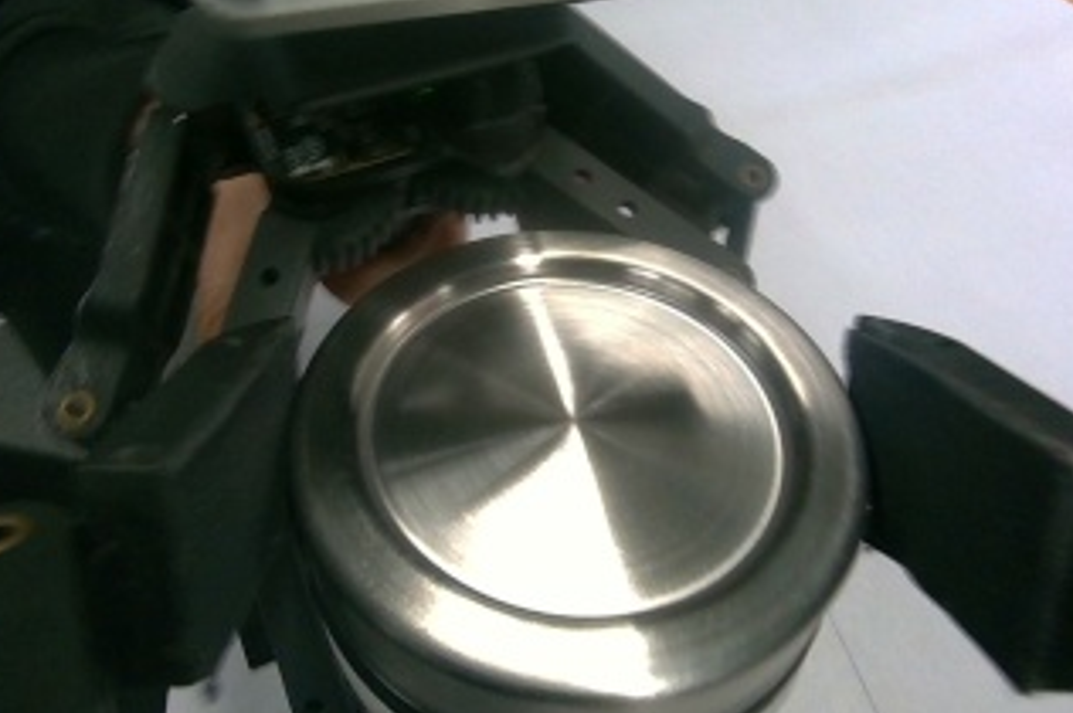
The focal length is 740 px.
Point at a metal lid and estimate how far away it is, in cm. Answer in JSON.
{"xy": [578, 463], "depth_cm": 7.9}
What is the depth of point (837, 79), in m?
0.407
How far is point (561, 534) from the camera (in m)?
0.075
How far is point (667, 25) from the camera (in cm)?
45.5
